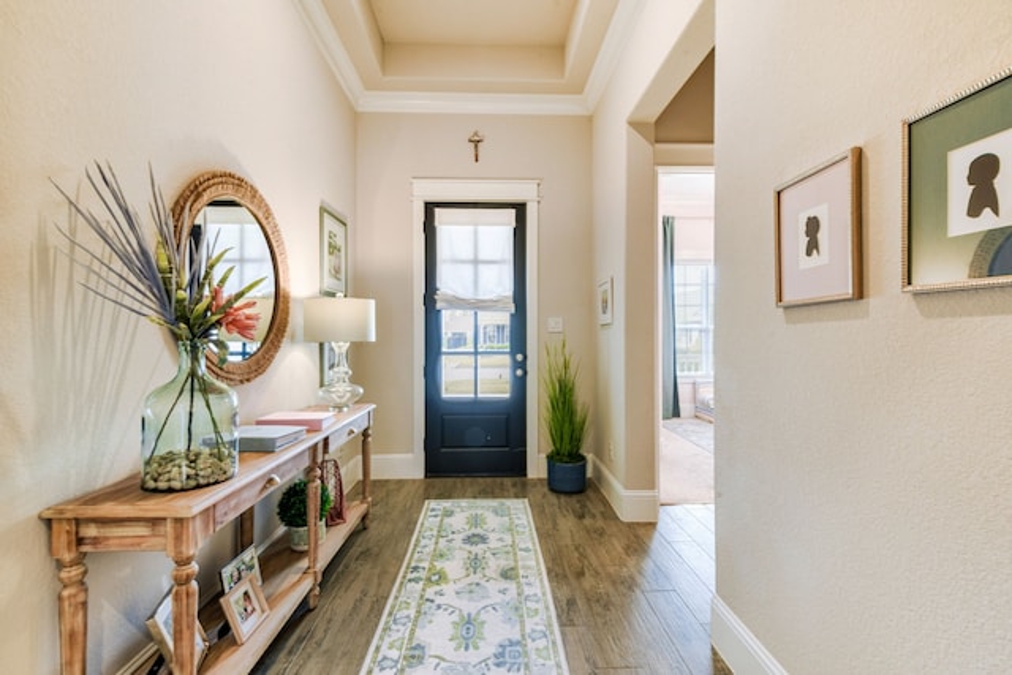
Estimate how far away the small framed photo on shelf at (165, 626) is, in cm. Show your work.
Edges: (160, 599), (199, 664)
Actual size ≈ 21.5 cm
Apparent size = √((199 - 160)² + (664 - 599)²) = 76 px
Focal length ≈ 460 px
Distance from the camera = focal length · actual size / apparent size = 460 · 21.5 / 76 = 130.1 cm
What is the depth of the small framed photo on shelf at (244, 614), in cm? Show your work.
Edges: (251, 574), (238, 644)
Actual size ≈ 24.1 cm
Apparent size = √((251 - 238)² + (644 - 574)²) = 71 px
Distance from the camera = focal length · actual size / apparent size = 460 · 24.1 / 71 = 156.1 cm
